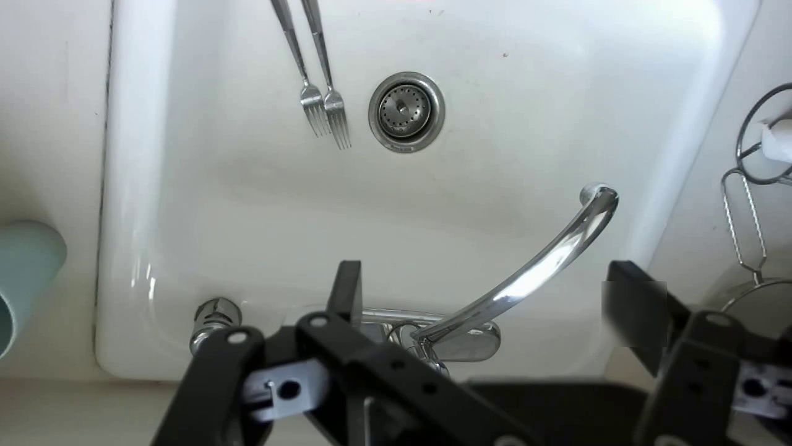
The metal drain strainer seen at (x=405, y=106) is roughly 0.076 meters across.
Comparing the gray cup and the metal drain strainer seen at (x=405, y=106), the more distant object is the metal drain strainer.
